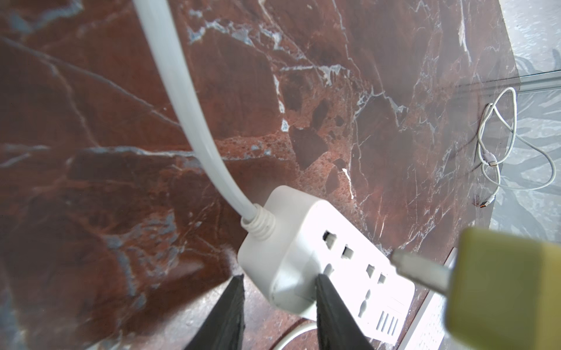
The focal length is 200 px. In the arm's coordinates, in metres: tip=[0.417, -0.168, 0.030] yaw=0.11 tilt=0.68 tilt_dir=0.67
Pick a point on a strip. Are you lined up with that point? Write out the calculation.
Strip: at (319, 257)
Spot straight below the gripper: (279, 285)
Offset right in the image: about 0.015 m
Offset up in the image: about 0.013 m
Image right, in the arm's axes = (cos(yaw), sin(yaw)) = (cos(0.11), sin(0.11)) = (0.994, 0.110)
Image up, in the arm's axes = (-sin(yaw), cos(yaw)) = (-0.110, 0.994)
Move = offset right * image right + offset up * image up = 0.015 * (0.994, 0.110) + 0.013 * (-0.110, 0.994) = (0.013, 0.015) m
New position = tip + move = (0.417, -0.168) + (0.013, 0.015) = (0.430, -0.153) m
Distance to move = sqrt(0.013^2 + 0.015^2) = 0.01985 m
Lined up (within 0.02 m)? 0.01985 < 0.02, so yes
